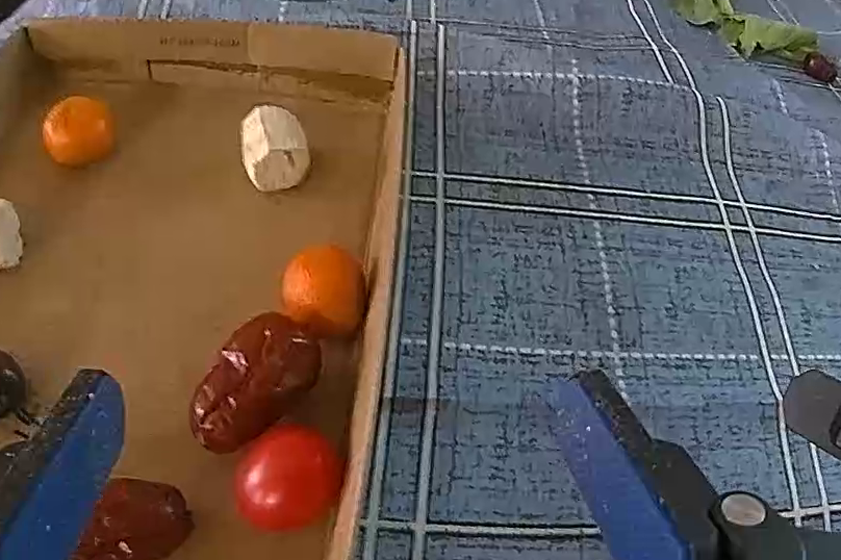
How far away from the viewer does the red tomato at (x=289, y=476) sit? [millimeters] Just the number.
161
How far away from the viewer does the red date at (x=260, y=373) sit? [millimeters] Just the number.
181
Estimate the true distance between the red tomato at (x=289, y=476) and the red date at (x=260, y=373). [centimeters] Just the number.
3.3
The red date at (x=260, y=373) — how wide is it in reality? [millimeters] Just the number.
27
